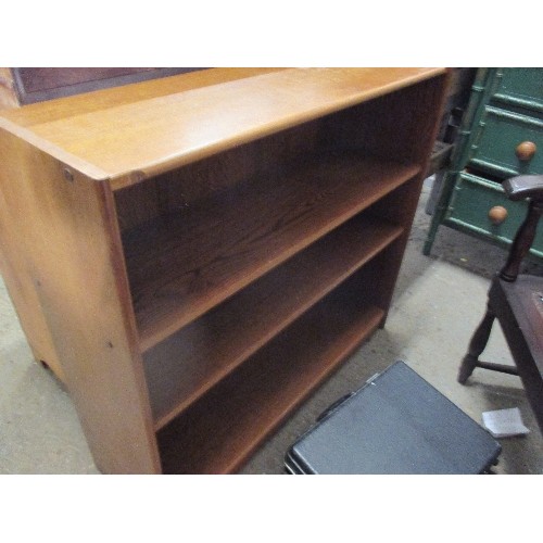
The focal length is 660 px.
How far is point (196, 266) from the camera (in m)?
1.23
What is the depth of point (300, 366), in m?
1.65
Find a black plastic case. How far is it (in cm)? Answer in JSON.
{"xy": [393, 432], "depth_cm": 140.2}
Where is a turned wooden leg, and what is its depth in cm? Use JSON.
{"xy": [476, 346], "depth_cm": 164.7}
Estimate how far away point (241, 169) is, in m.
1.49
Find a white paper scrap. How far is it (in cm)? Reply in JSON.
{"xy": [504, 422], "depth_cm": 162.1}
